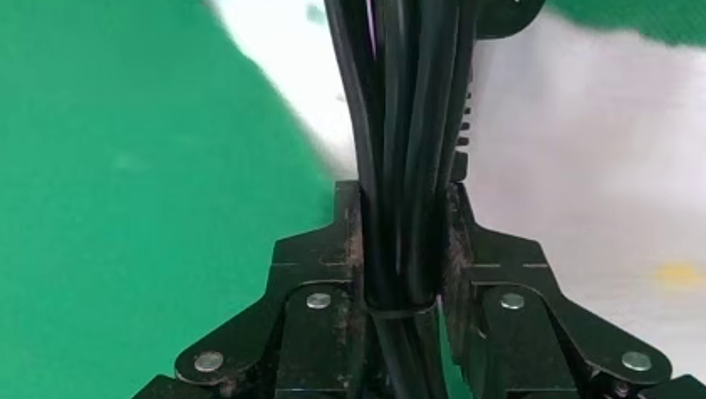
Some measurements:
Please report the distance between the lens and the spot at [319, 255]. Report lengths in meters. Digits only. 0.138
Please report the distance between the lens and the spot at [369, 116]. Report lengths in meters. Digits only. 0.148
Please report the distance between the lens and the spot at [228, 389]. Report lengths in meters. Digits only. 0.107
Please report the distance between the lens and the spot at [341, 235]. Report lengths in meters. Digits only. 0.145
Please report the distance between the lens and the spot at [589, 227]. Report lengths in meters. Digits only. 0.196
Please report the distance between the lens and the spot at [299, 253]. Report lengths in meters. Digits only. 0.139
